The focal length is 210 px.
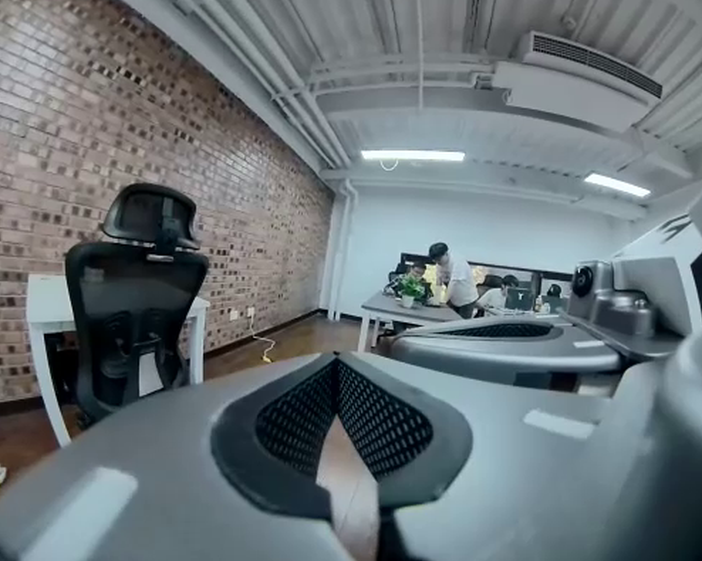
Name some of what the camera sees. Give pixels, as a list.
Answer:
- chair [138,316]

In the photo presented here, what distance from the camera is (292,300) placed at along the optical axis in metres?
3.04

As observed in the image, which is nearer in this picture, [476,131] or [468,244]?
[476,131]

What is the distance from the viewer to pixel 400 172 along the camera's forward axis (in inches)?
117.58

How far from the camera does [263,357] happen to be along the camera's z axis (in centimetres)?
202.8

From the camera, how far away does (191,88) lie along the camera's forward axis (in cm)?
92.2

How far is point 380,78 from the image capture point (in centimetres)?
160.2

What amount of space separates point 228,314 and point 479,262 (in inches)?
146.75

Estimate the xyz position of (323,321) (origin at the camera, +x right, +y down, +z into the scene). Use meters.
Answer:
(-0.455, 0.691, 3.548)

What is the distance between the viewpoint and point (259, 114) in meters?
1.62

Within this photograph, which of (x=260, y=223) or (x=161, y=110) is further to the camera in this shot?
(x=260, y=223)

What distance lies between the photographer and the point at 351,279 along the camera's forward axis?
3788 millimetres

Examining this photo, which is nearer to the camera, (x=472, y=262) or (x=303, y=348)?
(x=303, y=348)

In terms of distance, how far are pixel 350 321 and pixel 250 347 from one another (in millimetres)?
1939

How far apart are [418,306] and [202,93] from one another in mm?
2572

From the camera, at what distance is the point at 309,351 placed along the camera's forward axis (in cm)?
238.0

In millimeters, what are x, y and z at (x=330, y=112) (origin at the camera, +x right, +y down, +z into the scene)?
(-211, -1871, 1960)

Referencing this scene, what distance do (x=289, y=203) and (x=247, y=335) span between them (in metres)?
1.67
